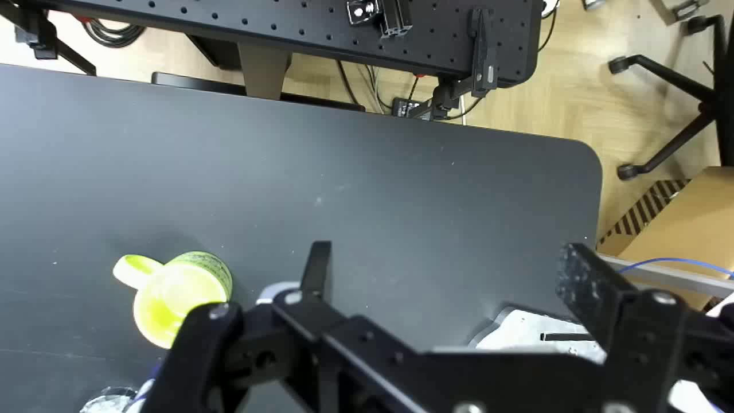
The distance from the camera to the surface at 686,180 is 159 cm.
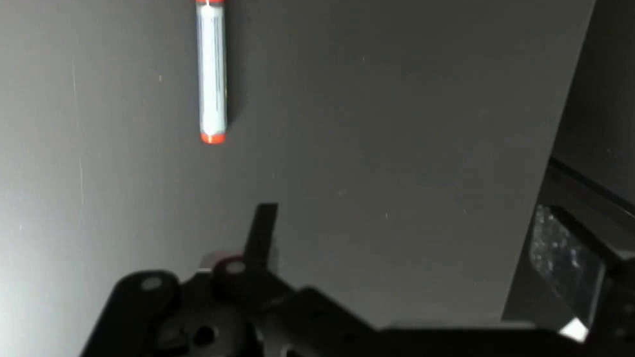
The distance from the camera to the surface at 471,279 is 49 cm.
